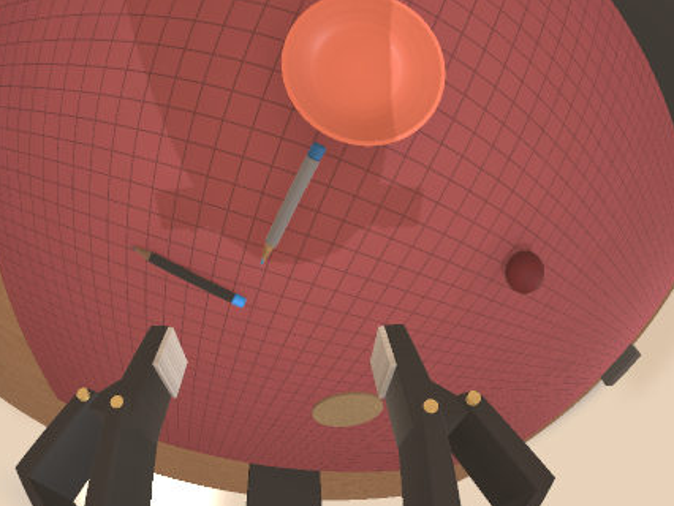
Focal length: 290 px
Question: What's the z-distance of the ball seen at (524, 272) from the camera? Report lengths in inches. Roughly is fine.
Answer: That's 9 inches.

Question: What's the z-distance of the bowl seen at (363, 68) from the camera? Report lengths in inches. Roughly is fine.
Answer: That's 6 inches.

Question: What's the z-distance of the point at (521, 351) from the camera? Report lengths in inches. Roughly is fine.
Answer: That's 14 inches.

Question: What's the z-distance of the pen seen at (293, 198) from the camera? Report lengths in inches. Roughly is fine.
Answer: That's 8 inches.

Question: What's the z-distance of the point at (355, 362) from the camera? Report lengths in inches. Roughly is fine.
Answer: That's 12 inches.

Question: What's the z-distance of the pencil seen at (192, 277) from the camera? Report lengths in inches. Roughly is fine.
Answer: That's 9 inches.

